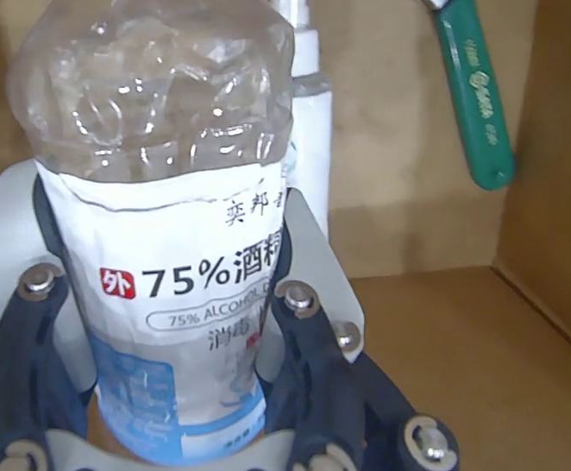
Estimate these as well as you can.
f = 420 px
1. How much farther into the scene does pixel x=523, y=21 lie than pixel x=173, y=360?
Around 0.12 m
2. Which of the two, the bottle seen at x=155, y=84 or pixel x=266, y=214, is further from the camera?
Pixel x=266, y=214
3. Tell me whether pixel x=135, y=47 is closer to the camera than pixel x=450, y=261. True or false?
True
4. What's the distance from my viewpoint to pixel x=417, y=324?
Around 0.25 m
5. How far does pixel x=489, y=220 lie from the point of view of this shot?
Around 0.27 m
